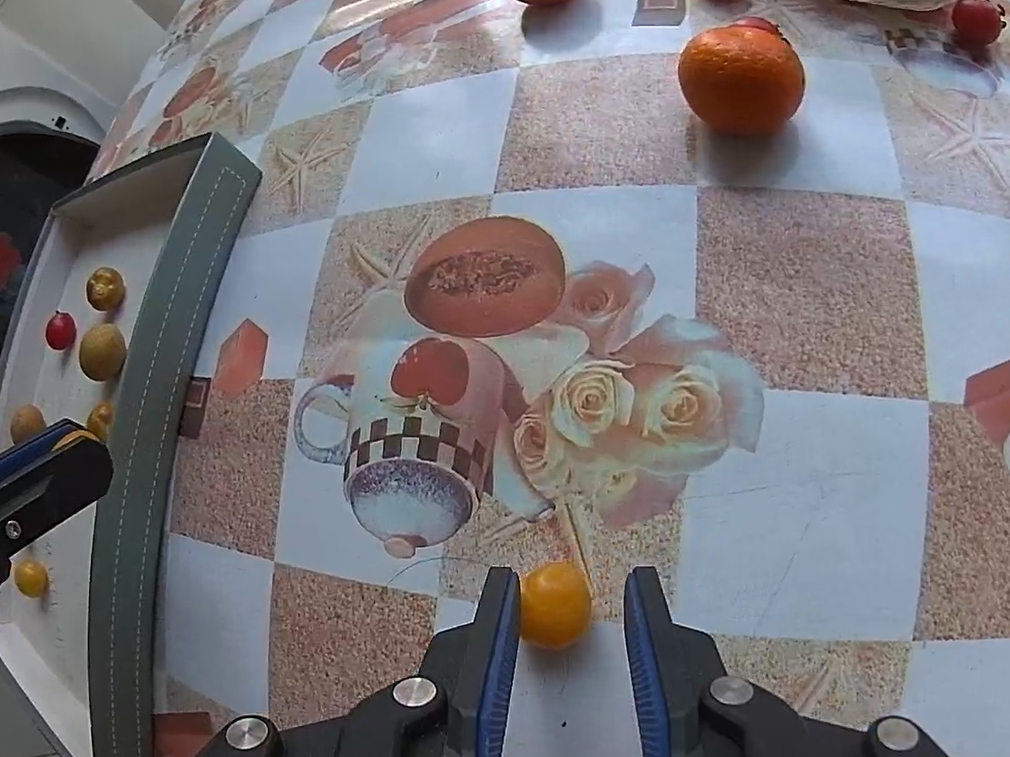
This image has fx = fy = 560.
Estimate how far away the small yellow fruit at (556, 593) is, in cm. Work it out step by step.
True size ≈ 2.2 cm
Edge pixels: (556, 561), (556, 651)
Size in pixels = 651 − 561 = 90 px
Depth = focal length × true size / size in pixels = 560 × 2.2 / 90 = 13.7 cm
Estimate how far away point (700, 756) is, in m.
0.07
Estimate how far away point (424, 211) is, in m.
0.17
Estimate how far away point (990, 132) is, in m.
0.13
